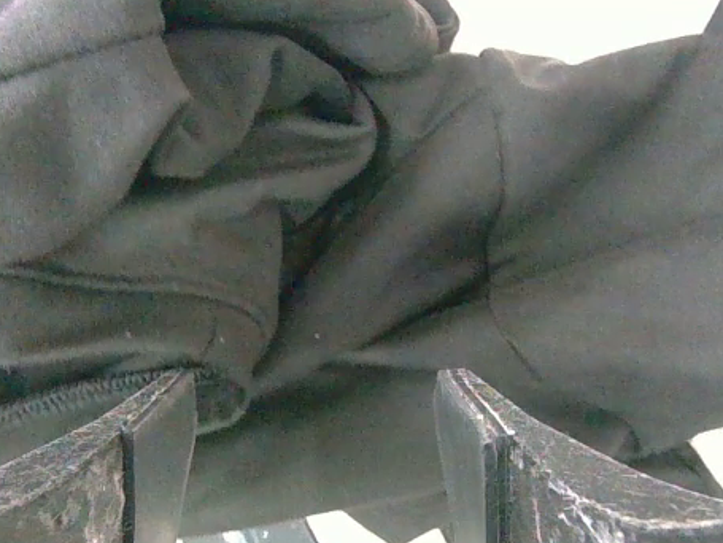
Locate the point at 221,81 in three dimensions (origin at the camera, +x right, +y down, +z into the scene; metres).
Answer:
(-0.032, -0.043, 0.144)

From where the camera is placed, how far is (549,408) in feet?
0.651

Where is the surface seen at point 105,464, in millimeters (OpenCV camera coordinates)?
(-38, 28, 89)

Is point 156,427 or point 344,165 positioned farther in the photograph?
point 344,165

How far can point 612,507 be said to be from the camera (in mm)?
65

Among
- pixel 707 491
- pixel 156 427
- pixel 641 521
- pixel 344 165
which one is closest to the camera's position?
pixel 641 521

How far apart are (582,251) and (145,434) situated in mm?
156

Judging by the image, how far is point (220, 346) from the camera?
148mm

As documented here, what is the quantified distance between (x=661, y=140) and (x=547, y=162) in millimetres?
38

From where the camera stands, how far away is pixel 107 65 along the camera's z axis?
0.111 metres

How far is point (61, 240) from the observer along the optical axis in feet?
0.385

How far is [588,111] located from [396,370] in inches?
4.09

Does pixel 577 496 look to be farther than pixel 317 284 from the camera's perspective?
No

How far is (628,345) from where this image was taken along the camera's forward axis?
192mm

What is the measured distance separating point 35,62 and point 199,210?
0.159ft

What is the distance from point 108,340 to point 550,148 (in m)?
0.147

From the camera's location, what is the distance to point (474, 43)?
10.32 inches

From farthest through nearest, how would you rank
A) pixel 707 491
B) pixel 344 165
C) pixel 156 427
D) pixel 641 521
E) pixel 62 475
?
pixel 707 491 → pixel 344 165 → pixel 156 427 → pixel 62 475 → pixel 641 521

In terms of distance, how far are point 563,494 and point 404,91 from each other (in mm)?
151

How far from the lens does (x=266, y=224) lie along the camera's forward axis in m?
0.167

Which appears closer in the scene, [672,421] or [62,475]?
[62,475]

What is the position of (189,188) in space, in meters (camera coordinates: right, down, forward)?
(-0.040, -0.019, 0.145)

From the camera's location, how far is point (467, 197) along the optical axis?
201mm
